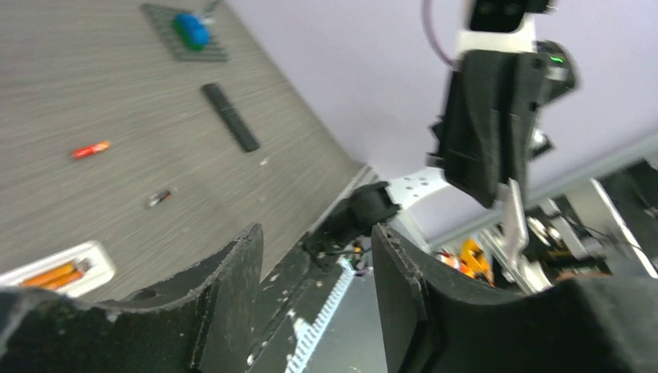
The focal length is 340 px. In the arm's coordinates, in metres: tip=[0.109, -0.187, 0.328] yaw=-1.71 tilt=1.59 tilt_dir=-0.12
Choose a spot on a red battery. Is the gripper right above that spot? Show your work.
Red battery: pixel (102, 147)
Spot straight below the gripper: (107, 368)
Error right in the picture ≈ -0.107 m
Error up in the picture ≈ 0.237 m
Picture right, in the arm's axes = (cos(yaw), sin(yaw)) = (cos(-1.71), sin(-1.71)) = (-0.139, -0.990)
Picture up, in the arm's axes = (-sin(yaw), cos(yaw)) = (0.990, -0.139)
Move = error right * picture right + error up * picture up = -0.107 * (-0.139, -0.990) + 0.237 * (0.990, -0.139) = (0.250, 0.073) m
Goal = tip + move = (0.109, -0.187) + (0.250, 0.073) = (0.359, -0.114) m
Length of the move = sqrt(0.250^2 + 0.073^2) = 0.260 m
Lined up (within 0.02 m)? 0.260 >= 0.02, so no
